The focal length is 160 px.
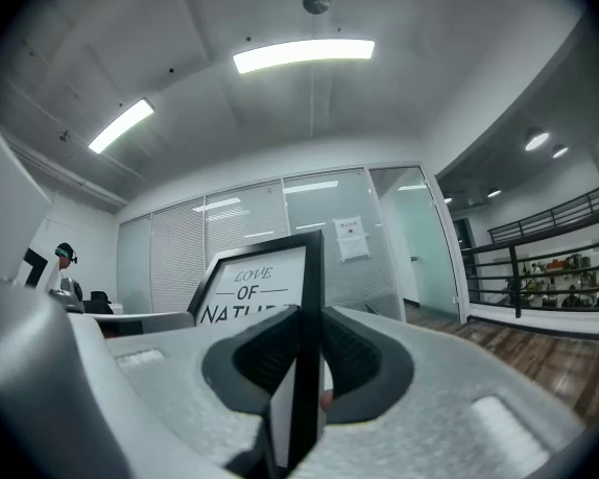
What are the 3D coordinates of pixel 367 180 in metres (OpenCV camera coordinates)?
(0.896, -0.778, 1.880)

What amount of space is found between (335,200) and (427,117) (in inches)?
79.56

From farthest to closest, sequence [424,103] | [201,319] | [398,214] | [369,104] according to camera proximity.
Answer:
[398,214], [369,104], [424,103], [201,319]

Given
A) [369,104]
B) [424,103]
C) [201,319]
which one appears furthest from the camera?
[369,104]

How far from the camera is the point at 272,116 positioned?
2087 millimetres

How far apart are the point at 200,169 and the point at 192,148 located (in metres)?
0.554

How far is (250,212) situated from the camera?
6.334 ft

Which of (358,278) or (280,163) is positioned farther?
(280,163)

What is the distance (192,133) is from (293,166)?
1.970m

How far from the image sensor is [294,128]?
2.073m

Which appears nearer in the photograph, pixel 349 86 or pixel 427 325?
pixel 349 86

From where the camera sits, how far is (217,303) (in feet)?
0.511

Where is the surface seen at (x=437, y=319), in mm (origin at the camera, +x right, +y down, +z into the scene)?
(2181, 1328, 1877)

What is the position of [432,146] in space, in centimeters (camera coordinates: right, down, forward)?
(198.9, -137.4, 168.7)

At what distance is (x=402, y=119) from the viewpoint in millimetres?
1981

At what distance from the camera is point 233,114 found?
6.427 feet

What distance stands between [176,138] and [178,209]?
139.6cm

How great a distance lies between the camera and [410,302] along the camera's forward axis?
2.778m

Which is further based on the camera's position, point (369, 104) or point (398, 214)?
point (398, 214)

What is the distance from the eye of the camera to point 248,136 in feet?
6.938

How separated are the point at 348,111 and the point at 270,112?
4.115 feet

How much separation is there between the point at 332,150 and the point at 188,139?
2507mm

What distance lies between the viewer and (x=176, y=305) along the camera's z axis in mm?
1813
